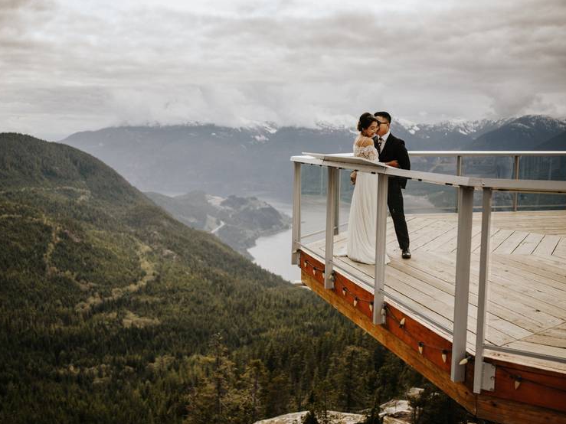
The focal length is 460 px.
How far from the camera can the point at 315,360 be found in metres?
55.2

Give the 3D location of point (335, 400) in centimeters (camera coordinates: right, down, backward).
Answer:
(408, 1471, -3666)

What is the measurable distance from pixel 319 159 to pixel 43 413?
72056mm

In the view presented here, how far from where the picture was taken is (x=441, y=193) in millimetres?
5069

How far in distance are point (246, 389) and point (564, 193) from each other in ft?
155

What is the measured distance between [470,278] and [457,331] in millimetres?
412

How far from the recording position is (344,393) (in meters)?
38.9

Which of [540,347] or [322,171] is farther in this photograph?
[322,171]

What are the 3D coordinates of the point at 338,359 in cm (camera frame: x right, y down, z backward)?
(518, 1376, -4389)

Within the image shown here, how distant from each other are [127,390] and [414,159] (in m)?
72.2

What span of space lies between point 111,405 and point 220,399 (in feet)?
126

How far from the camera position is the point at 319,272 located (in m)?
6.38

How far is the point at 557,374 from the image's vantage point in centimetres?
333

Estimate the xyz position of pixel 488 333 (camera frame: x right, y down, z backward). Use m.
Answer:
(1.59, 0.94, -3.74)

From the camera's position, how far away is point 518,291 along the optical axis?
4020 mm

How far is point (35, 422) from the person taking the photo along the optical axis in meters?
59.4

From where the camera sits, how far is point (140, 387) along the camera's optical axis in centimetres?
7098

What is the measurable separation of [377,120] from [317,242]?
77.0 inches

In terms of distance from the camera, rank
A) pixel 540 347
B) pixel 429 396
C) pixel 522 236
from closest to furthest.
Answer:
pixel 540 347 < pixel 522 236 < pixel 429 396

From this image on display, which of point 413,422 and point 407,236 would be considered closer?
point 407,236

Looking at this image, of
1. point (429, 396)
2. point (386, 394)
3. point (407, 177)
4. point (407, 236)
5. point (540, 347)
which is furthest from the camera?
point (386, 394)

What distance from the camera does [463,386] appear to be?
3.81m

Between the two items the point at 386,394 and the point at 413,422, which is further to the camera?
the point at 386,394
